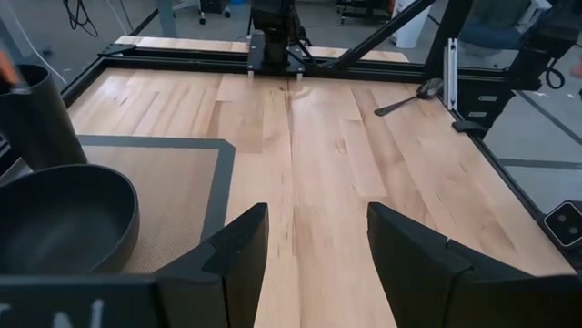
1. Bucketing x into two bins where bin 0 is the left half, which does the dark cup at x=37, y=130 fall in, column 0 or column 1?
Column 0
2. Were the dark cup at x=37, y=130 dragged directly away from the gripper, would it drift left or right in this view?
Left
